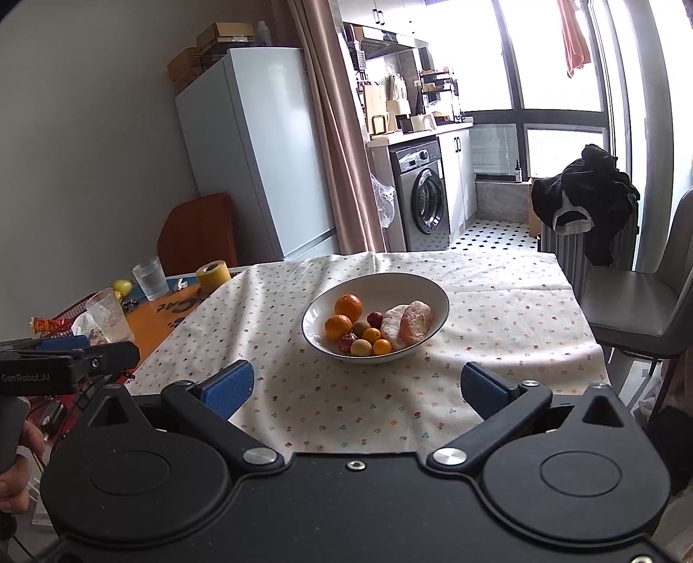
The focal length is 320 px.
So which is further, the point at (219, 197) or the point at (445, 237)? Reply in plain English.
Measured from the camera, the farther of the point at (219, 197) and the point at (445, 237) is the point at (445, 237).
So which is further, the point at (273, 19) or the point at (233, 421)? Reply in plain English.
Measured from the camera, the farther of the point at (273, 19) and the point at (233, 421) is the point at (273, 19).
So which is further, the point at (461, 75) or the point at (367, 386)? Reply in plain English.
Measured from the camera, the farther of the point at (461, 75) and the point at (367, 386) is the point at (461, 75).
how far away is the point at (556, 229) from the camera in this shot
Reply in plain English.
The point at (556, 229) has a depth from the camera of 1.081 m.
